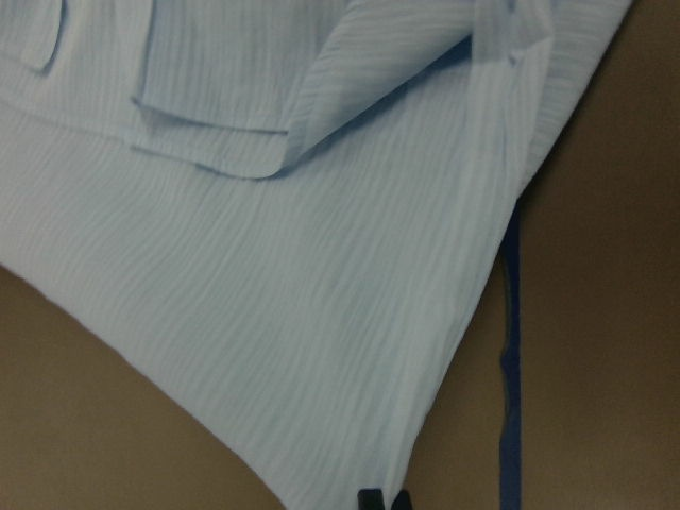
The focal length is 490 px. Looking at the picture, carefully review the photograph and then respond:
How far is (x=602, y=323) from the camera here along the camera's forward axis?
21.5 centimetres

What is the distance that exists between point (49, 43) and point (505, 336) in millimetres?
300

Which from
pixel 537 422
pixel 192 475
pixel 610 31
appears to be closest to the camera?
pixel 610 31

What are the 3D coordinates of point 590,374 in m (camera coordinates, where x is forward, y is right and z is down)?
(0.218, 0.111, 0.054)

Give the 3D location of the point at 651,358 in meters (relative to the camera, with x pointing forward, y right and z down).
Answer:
(0.210, 0.133, 0.045)

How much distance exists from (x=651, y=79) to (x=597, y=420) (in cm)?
14.8

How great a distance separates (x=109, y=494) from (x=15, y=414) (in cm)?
8.7

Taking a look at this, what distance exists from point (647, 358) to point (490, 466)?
8.7 cm

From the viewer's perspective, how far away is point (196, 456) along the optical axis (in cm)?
28.0

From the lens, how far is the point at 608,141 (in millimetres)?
210

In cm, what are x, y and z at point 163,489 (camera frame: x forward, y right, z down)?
(29.0, -10.5, 13.9)

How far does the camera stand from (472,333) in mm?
233

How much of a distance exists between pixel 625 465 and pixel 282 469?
0.153 m

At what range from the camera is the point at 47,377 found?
1.023 feet

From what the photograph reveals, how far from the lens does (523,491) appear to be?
9.11 inches

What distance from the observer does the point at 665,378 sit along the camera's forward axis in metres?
0.209

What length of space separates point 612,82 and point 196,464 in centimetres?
28.6

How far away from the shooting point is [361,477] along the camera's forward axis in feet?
0.632

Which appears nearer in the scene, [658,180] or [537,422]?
[658,180]

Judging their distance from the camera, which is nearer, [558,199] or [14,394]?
[558,199]

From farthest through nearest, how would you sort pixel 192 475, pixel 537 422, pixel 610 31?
1. pixel 192 475
2. pixel 537 422
3. pixel 610 31

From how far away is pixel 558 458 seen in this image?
225 millimetres

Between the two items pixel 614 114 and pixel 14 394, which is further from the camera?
pixel 14 394
